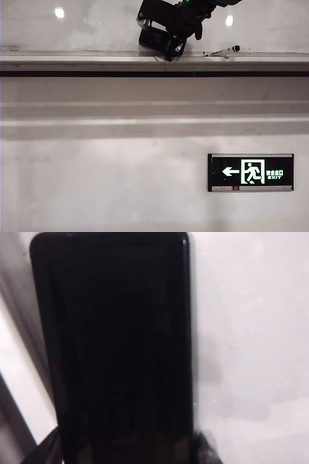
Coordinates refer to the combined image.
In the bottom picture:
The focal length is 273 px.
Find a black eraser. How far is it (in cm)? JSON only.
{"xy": [117, 349], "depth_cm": 9.9}
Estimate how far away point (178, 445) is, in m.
0.11
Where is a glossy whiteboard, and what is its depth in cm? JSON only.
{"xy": [271, 295], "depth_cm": 9.9}
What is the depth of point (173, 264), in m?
0.09
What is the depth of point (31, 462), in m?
0.08
